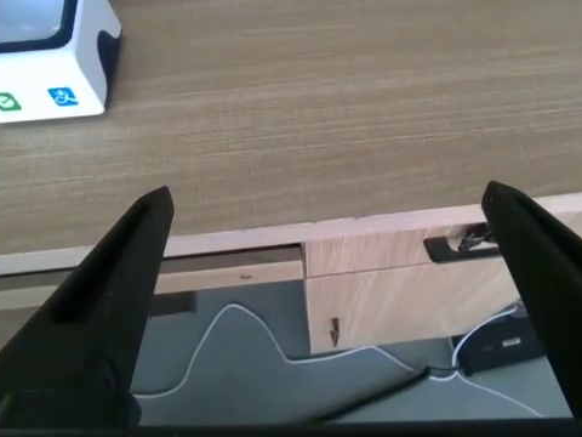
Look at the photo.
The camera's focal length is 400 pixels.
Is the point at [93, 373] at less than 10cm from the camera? yes
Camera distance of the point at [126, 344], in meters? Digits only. 0.087
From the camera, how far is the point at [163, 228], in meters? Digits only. 0.116
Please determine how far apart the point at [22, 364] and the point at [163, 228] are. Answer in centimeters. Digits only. 5.4
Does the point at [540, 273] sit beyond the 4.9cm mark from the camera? yes
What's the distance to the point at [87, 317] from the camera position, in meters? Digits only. 0.079
